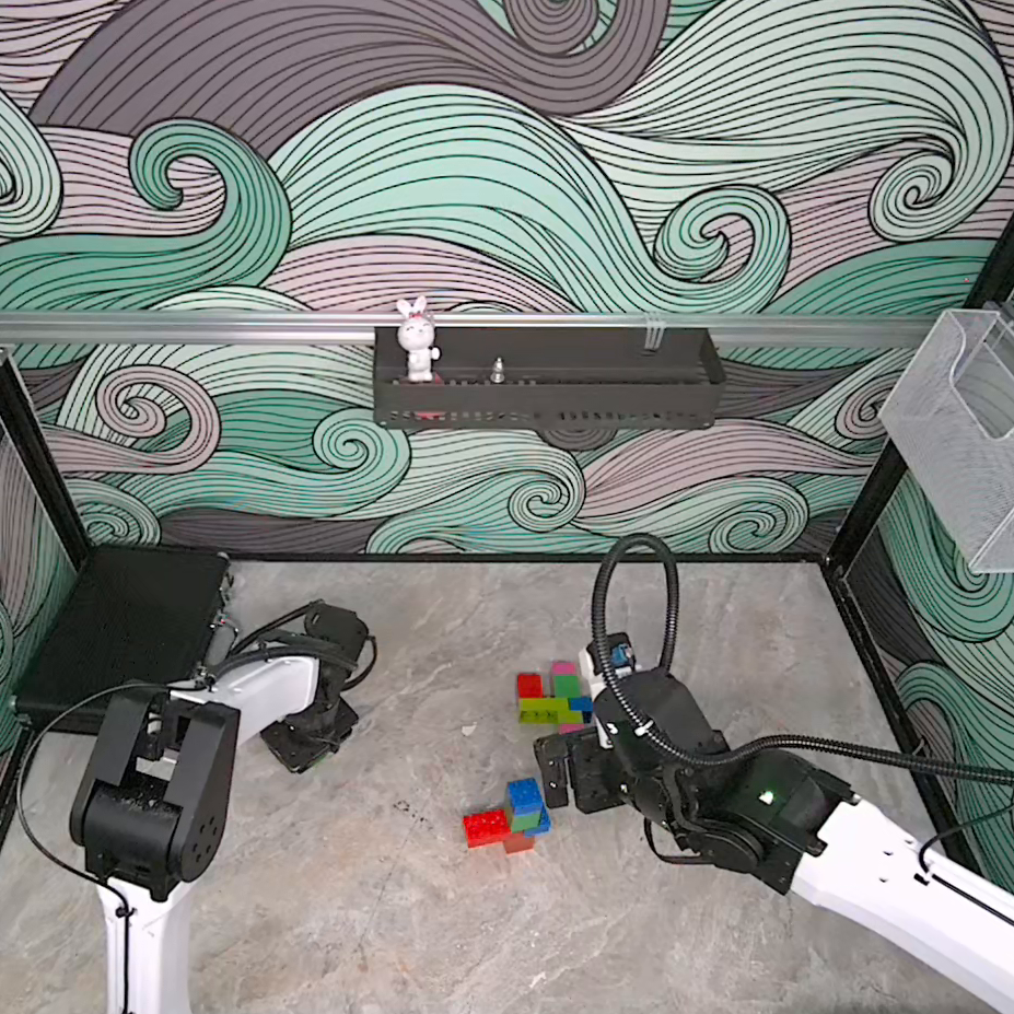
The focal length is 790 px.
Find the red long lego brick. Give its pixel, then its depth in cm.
(487, 827), 88.6 cm
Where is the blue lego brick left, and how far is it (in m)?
(524, 793), 0.850 m
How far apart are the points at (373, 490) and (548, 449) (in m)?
0.263
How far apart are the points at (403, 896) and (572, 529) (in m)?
0.628
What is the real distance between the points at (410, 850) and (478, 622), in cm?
36.6
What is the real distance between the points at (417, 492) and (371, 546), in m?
0.130
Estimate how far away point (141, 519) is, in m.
1.225
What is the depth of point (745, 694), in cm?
108.3
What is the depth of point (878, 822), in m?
0.500
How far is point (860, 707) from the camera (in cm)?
106.1
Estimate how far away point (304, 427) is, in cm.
111.0
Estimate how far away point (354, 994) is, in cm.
82.6
